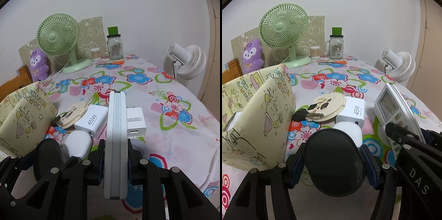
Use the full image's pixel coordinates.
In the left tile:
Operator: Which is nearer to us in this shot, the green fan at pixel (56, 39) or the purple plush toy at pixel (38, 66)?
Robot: The green fan is closer.
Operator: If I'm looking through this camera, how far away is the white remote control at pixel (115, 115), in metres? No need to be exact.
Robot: 0.11 m or so.
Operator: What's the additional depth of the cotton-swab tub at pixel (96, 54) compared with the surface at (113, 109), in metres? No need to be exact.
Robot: I'd say 0.41 m.
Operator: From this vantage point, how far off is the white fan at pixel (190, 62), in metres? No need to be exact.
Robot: Close to 0.47 m.
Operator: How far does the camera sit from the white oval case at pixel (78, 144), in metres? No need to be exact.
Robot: Roughly 0.15 m from the viewpoint.
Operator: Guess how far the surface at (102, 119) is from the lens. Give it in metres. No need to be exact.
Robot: About 0.17 m from the camera.
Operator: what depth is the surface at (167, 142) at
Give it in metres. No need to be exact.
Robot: I'd say 0.14 m.
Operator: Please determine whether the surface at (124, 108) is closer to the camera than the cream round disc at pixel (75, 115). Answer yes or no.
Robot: yes
